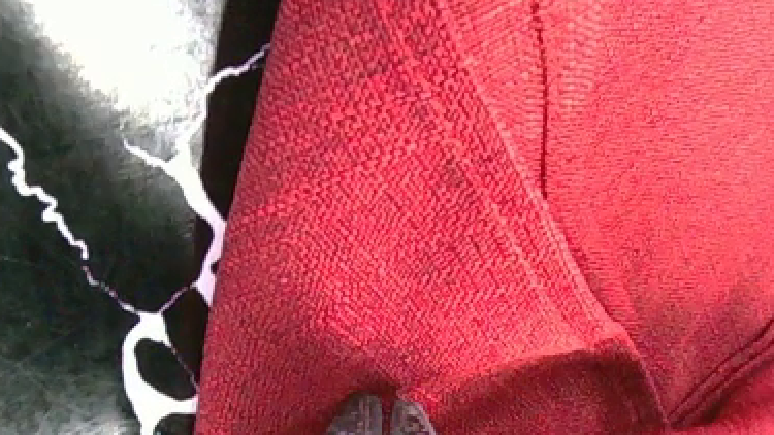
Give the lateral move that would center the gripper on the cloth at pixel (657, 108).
52 mm to the right

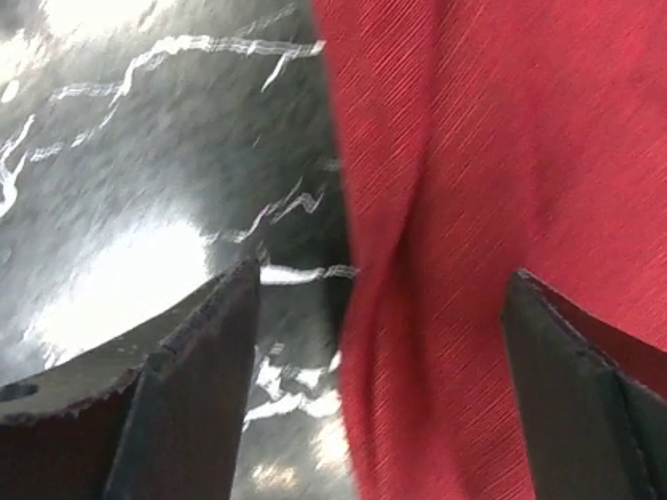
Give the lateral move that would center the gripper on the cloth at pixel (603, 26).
70 mm to the right

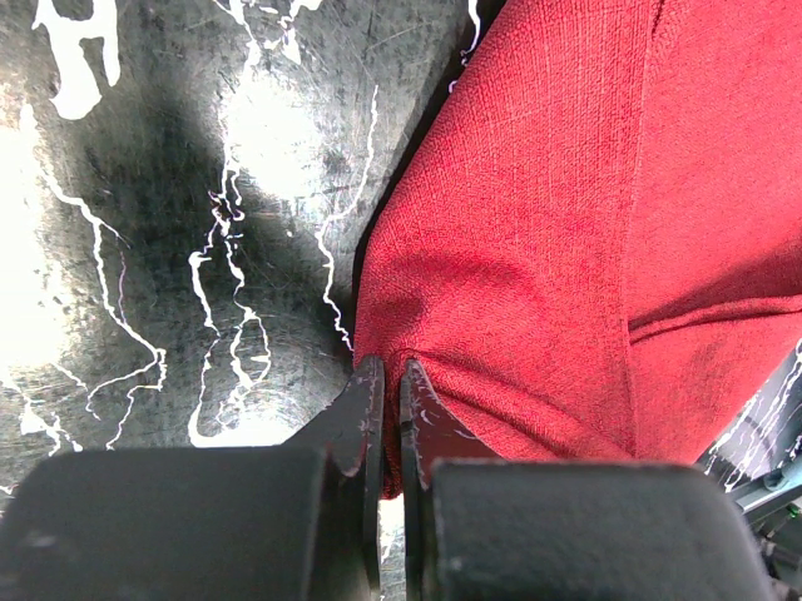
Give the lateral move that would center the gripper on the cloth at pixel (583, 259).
69 mm to the right

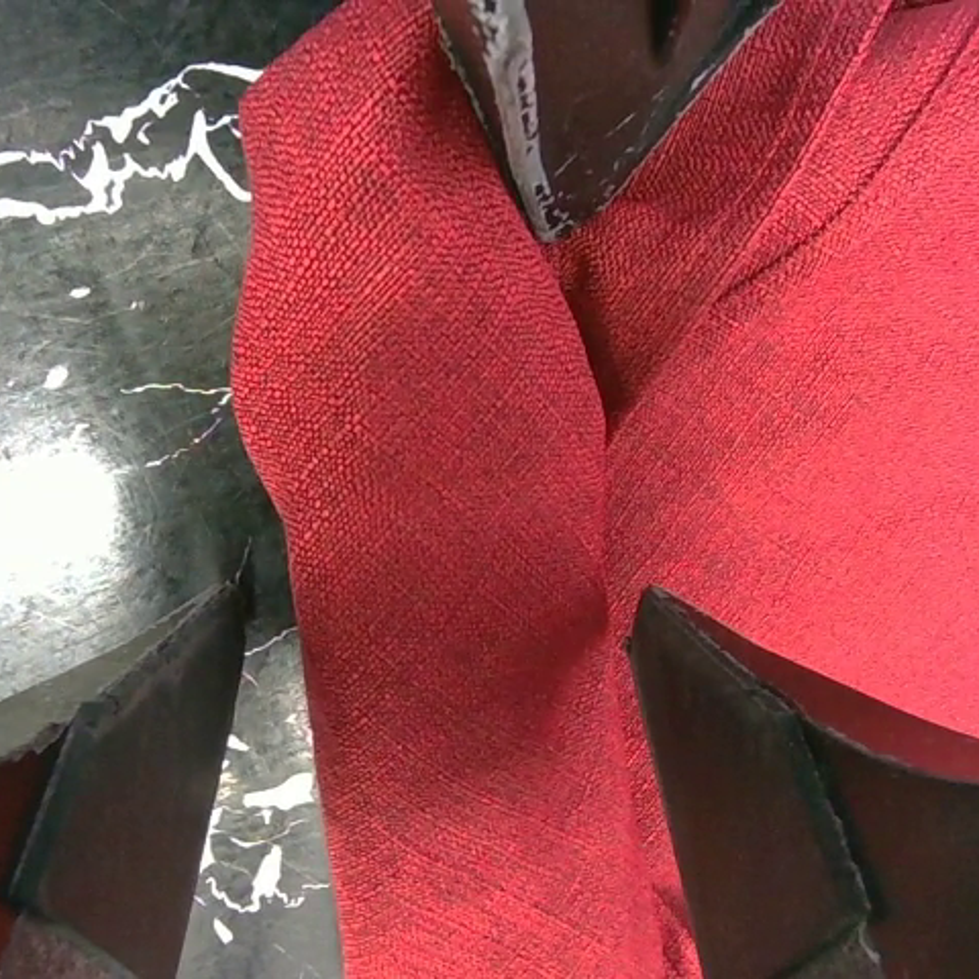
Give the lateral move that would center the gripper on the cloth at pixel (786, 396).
72 mm to the right

